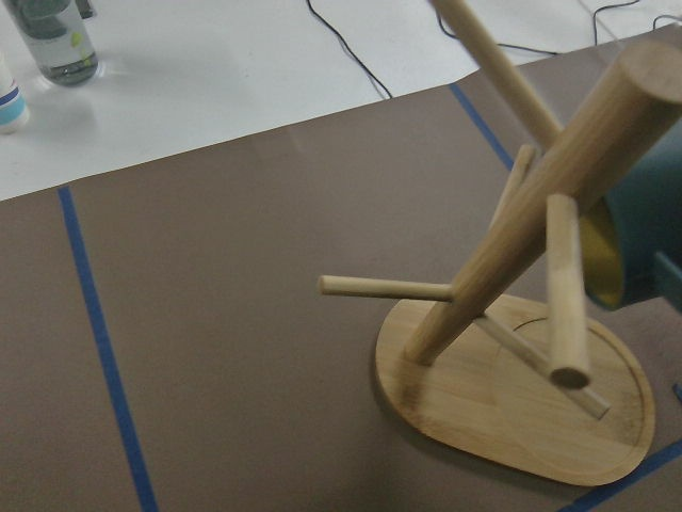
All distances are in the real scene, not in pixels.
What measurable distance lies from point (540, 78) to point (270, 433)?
18.56 inches

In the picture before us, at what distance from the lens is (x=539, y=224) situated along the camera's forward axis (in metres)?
0.192

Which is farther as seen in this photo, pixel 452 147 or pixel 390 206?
pixel 452 147

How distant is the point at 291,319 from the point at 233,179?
0.473 ft

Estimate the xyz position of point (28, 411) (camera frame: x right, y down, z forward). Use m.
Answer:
(-0.218, 0.106, 0.343)

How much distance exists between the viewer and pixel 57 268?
39.4 centimetres

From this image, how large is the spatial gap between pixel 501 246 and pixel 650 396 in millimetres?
266

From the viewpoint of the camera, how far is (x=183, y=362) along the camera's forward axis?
37.0 cm

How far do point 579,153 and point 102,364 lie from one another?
1.123 ft

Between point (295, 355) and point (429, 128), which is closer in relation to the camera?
point (295, 355)

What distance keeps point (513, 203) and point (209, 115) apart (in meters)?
0.524

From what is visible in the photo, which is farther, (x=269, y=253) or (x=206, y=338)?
(x=269, y=253)

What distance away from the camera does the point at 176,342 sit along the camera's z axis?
0.376 metres

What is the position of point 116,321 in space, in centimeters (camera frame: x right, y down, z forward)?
(-17.2, 4.8, 37.9)

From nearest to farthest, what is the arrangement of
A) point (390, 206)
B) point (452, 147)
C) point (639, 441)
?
point (639, 441), point (390, 206), point (452, 147)

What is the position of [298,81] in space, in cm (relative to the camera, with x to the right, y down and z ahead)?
(-5.8, -24.3, 68.1)

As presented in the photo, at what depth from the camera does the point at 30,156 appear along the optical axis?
1.916 ft

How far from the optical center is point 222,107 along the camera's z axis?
64.9 centimetres

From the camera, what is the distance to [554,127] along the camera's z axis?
17.6 cm

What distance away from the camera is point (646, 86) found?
133 millimetres

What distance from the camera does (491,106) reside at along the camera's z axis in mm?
526

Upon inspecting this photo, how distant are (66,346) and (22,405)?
48 millimetres

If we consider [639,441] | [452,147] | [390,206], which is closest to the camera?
[639,441]
